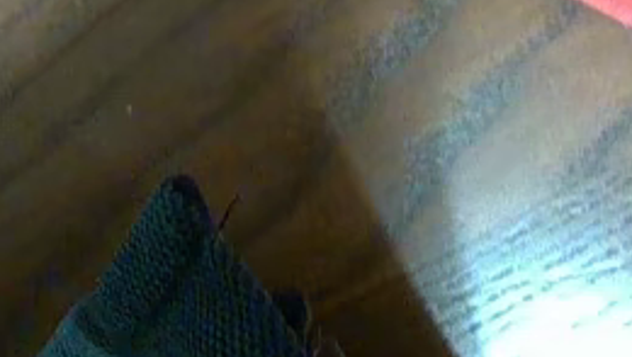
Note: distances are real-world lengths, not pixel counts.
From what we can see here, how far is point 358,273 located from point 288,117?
1.49 inches

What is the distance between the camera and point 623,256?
166mm

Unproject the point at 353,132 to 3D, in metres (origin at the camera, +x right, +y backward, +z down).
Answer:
(0.007, -0.161, -0.010)

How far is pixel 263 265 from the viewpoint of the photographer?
17.5 centimetres

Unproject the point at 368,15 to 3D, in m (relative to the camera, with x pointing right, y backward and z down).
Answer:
(0.010, -0.151, -0.032)

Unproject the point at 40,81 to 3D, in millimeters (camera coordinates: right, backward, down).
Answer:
(-58, -162, -20)

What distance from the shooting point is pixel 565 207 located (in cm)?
16.3

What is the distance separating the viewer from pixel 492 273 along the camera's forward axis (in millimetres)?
170

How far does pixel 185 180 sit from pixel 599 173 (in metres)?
0.084

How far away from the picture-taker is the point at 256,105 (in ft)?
0.526

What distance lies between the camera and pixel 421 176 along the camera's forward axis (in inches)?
6.43

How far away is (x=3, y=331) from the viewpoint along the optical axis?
187mm

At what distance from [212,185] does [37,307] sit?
0.176 ft

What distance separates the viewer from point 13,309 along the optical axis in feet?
0.605

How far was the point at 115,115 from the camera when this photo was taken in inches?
6.44

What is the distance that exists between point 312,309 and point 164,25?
2.75 inches

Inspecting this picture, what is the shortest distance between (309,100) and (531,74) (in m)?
0.043
